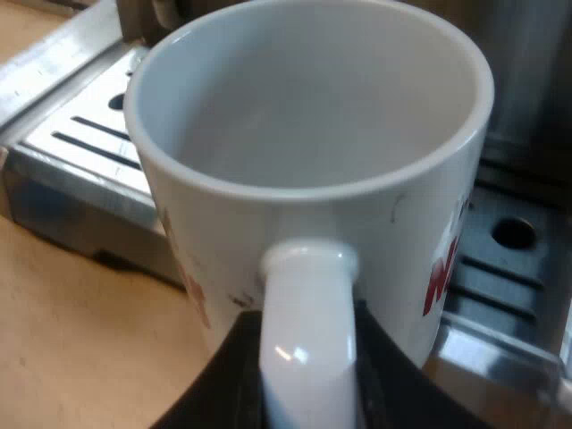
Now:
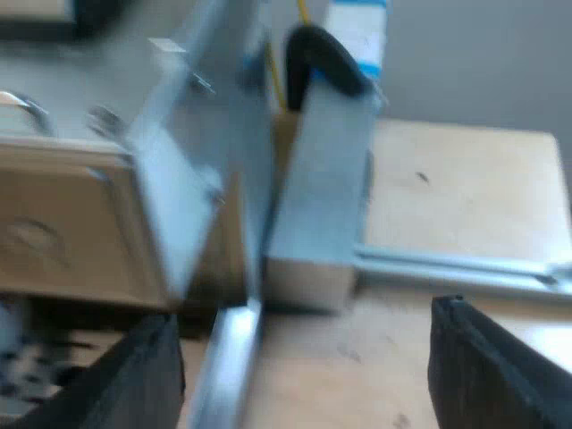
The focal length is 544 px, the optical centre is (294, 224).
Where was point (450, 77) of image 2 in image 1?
out of view
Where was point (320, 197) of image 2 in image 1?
out of view
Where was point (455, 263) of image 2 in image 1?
out of view
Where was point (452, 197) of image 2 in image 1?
out of view
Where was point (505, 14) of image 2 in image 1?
out of view
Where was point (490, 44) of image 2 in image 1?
out of view
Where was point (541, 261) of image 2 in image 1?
out of view
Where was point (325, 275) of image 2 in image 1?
out of view
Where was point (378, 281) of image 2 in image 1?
out of view
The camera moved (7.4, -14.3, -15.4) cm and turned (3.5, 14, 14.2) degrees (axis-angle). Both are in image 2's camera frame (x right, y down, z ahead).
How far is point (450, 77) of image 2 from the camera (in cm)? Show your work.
In image 1: out of view, so can't triangulate
Depth by eye ~ 112.9 cm
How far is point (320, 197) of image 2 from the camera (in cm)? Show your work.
In image 1: out of view, so can't triangulate
Depth by eye ~ 55.2 cm
